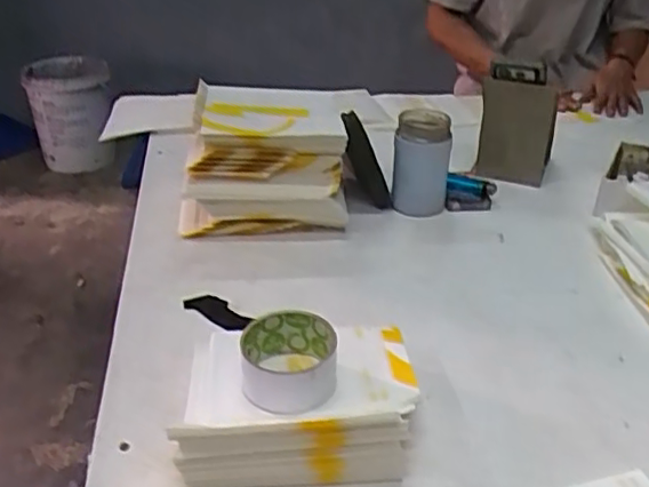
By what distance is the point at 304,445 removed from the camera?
1.728 ft

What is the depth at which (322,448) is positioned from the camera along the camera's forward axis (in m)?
0.531

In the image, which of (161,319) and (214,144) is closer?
(161,319)

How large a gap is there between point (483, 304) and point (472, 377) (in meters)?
0.122

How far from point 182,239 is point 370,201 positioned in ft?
0.953

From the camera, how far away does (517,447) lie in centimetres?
59.7

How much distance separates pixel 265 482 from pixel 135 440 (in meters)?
0.134

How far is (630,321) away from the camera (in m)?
0.752

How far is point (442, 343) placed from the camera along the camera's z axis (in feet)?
2.375

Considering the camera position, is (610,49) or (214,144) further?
(610,49)

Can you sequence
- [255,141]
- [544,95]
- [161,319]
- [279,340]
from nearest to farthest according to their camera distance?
[279,340]
[161,319]
[255,141]
[544,95]

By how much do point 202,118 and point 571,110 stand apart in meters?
0.877

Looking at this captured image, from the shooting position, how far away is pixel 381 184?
40.33 inches

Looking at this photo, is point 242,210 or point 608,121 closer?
point 242,210

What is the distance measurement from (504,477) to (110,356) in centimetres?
41.1

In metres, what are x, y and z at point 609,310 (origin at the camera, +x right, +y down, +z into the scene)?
(0.317, 0.074, 0.769)

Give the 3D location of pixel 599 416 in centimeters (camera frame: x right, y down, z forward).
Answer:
(25.2, 15.9, 63.3)

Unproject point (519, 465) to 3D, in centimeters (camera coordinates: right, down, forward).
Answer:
(16.2, 18.5, 57.5)

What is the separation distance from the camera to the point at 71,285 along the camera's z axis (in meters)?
2.371

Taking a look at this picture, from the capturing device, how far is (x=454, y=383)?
26.49 inches

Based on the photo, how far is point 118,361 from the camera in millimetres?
718

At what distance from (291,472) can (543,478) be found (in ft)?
0.671

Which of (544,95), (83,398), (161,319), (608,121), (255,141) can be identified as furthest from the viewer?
(83,398)
